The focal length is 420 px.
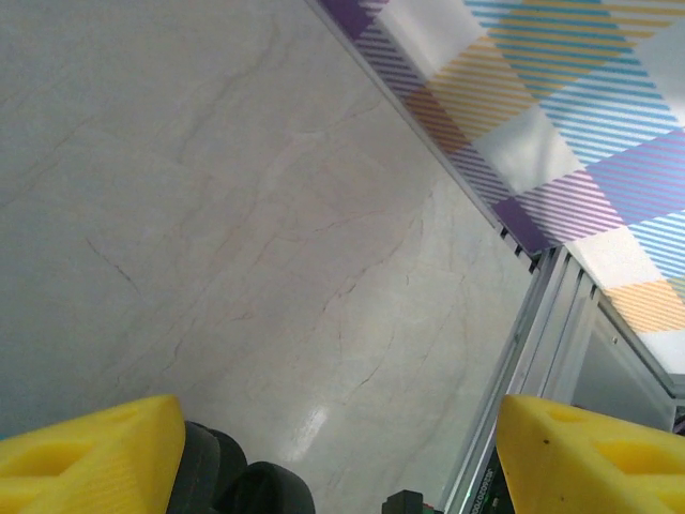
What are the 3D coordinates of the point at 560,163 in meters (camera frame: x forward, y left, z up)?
(0.455, -0.244, 0.104)

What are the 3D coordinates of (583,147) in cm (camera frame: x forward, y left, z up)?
(43.0, -25.5, 11.5)

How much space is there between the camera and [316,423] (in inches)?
12.06

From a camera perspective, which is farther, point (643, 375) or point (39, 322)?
point (643, 375)

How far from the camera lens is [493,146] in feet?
1.588

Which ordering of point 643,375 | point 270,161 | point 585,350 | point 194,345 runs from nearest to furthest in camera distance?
point 194,345, point 270,161, point 585,350, point 643,375

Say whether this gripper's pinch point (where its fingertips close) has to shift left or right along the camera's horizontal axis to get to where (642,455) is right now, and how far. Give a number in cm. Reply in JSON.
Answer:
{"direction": "right", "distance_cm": 5.0}

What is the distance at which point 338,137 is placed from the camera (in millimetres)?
377

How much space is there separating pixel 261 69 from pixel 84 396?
27.6 centimetres

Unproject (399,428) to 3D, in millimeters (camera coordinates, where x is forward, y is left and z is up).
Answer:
(342, -52, -139)

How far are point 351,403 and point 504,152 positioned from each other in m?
0.335

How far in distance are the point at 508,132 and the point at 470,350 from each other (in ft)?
0.801

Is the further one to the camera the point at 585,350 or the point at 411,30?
the point at 585,350

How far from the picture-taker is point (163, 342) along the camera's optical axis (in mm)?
266

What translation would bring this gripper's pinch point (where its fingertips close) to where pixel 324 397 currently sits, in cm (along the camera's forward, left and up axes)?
(22.2, 1.0, -6.9)

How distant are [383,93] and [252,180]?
0.182 metres

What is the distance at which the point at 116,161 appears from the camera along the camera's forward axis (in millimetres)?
275

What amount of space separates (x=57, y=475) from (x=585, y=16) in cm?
45.4

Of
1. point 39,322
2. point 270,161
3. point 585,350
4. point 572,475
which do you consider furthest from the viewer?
point 585,350

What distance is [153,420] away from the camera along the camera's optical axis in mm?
79

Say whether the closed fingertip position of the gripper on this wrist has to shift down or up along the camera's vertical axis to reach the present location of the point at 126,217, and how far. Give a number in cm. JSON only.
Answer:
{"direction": "up", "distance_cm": 6.1}

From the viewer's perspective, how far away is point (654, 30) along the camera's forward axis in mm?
336

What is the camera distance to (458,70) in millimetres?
444

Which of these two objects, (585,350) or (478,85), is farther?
(585,350)

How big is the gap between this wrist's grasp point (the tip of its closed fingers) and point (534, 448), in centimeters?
3.9

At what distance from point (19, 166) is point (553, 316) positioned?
1.686 feet

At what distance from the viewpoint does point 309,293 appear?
327 millimetres
